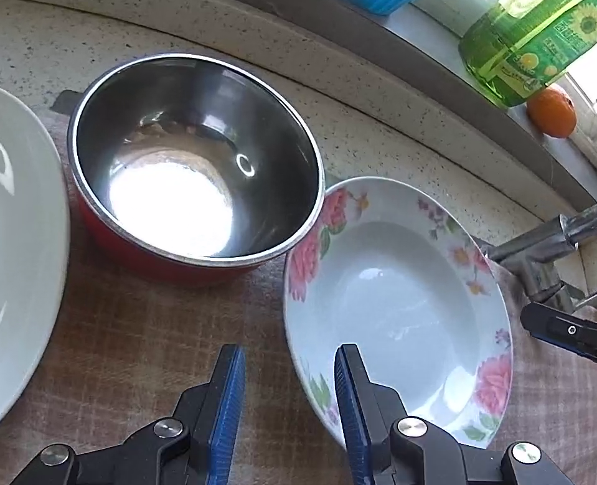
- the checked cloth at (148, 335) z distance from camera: 159 mm
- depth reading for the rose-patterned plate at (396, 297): 241 mm
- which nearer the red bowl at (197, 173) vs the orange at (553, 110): The red bowl
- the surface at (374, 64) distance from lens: 319 mm
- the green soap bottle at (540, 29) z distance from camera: 267 mm
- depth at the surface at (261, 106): 184 mm
